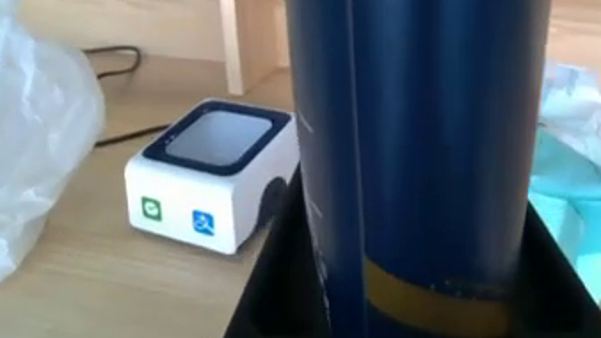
Q: Depth to the tube at (422,91), please. [inches] Answer in a sentence.
A: The distance between the lens and the tube at (422,91) is 2.3in.
Q: Say whether the spot at pixel (132,269) sits closer to the lens than the spot at pixel (301,310) does. Answer yes or no.
A: no
Q: Could you tell me how far apart the spot at pixel (25,269) and the tube at (422,91) really are in inches? Answer in a sentence.
A: The estimated distance from the tube at (422,91) to the spot at pixel (25,269) is 16.0in.
Q: How much distance lies between the spot at pixel (148,169) and the spot at pixel (301,310), point to point in inches? Answer in a sentence.
A: In the real scene, the spot at pixel (148,169) and the spot at pixel (301,310) are separated by 13.8in, point to point.
Q: Relative to the camera, is the spot at pixel (130,63) farther off than the spot at pixel (25,269)? Answer yes or no.
A: yes
